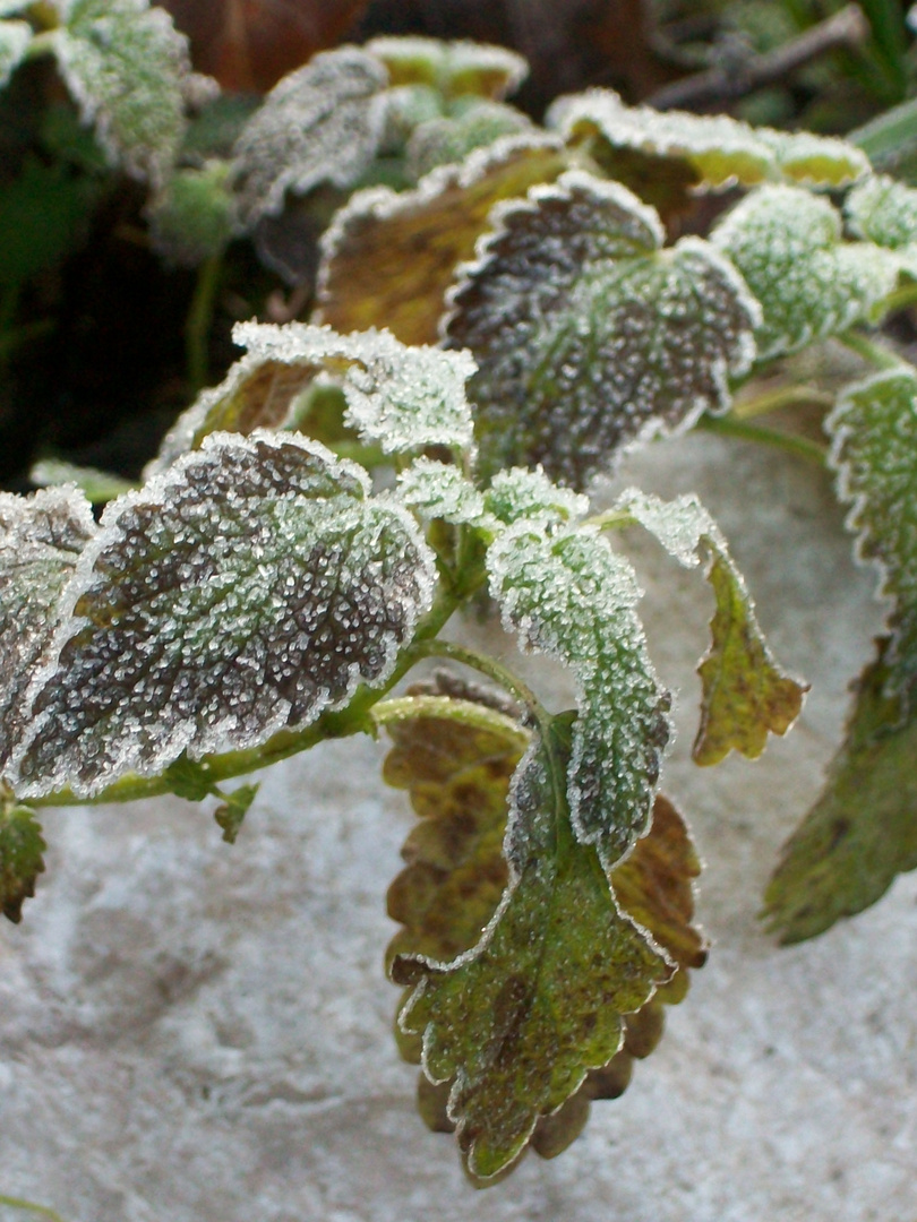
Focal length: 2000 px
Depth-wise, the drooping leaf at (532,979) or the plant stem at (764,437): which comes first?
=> drooping leaf
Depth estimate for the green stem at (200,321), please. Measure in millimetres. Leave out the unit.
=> 269
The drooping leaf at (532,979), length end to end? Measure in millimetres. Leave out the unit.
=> 38
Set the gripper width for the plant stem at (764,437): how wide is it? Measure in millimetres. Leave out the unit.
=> 2
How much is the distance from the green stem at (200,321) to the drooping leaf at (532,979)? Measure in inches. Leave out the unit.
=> 5.2
